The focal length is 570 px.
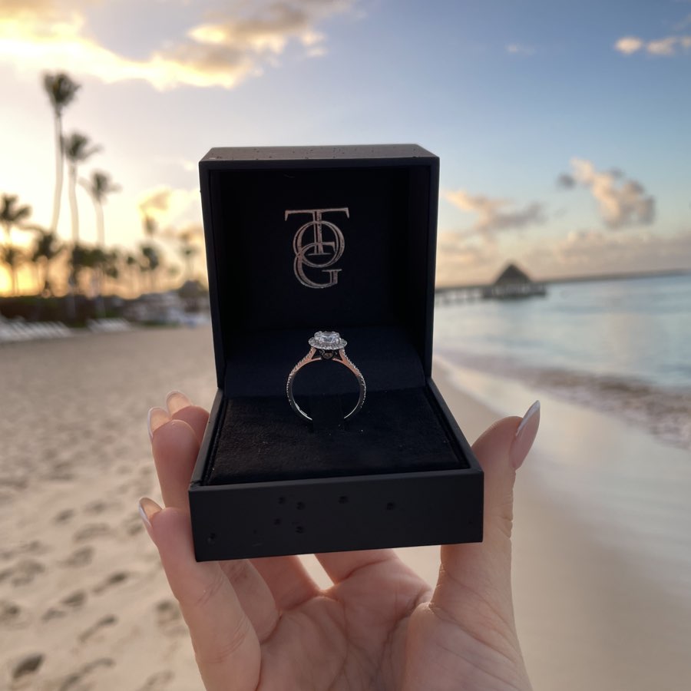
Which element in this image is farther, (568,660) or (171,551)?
(568,660)

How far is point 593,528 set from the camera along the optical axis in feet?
10.3

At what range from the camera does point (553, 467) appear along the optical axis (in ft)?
13.2

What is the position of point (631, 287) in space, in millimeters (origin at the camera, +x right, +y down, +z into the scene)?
(13713, -2779, 27500)

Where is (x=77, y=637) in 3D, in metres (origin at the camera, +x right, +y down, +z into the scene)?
(-1.12, 1.22, 2.40)

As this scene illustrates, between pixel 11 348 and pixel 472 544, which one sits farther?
pixel 11 348

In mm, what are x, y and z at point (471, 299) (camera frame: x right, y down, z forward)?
(8086, -2974, 36719)

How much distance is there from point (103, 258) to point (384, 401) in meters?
39.2

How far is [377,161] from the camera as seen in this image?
61.2 inches

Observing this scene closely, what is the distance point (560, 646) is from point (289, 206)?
1989 mm

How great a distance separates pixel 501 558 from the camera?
1.36 metres

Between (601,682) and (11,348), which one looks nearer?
(601,682)

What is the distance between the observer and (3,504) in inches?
146

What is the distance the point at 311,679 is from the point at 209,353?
39.9 feet

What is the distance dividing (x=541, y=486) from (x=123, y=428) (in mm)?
3874

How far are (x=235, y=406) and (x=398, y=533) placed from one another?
0.63m

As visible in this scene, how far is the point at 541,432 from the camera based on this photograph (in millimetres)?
4848

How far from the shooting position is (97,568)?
2865 millimetres

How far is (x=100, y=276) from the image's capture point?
39.6 meters

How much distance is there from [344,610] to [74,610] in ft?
5.25

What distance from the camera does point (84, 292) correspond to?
30875 mm

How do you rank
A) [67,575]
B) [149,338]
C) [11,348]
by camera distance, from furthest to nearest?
[149,338] > [11,348] > [67,575]

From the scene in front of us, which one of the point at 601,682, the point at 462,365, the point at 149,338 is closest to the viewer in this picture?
the point at 601,682
